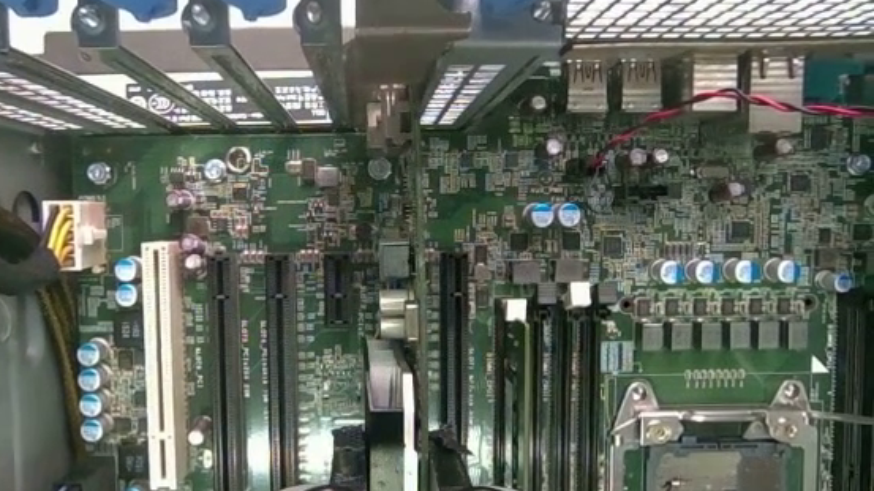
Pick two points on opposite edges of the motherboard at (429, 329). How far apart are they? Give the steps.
Actual size ≈ 27.6 cm
Opposite edges: (81, 310), (841, 353)
Size in the image = √((841 − 81)² + (353 − 310)²) = 761 px
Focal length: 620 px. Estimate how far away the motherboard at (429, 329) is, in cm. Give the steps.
Distance from the camera = focal length × actual size / size in the image = 620 × 27.6 / 761 = 22.5 cm
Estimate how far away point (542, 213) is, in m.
0.213
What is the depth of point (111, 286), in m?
0.223
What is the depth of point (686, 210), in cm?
22.1
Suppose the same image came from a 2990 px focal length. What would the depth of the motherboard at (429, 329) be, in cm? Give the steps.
Distance from the camera = focal length × actual size / size in the image = 2990 × 27.6 / 761 = 108.4 cm
